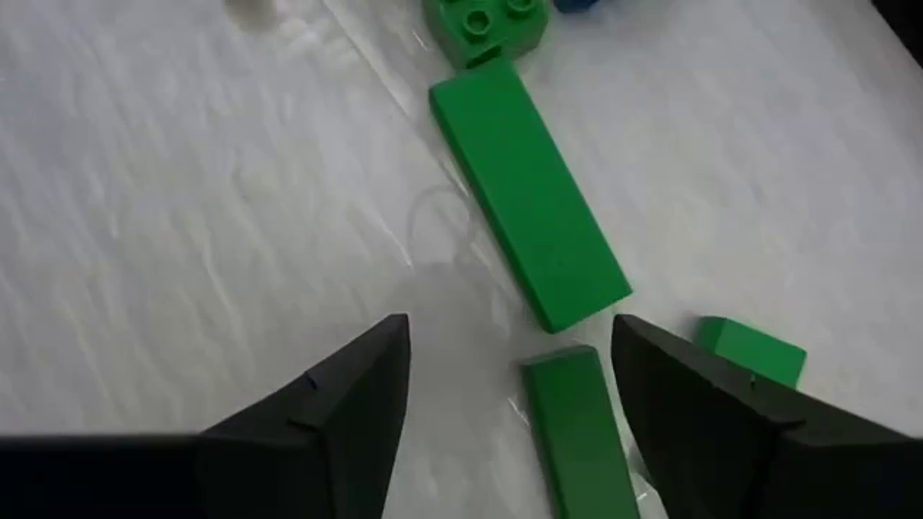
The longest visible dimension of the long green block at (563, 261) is 3.5 inches.
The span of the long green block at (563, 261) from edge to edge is 1.2 inches.
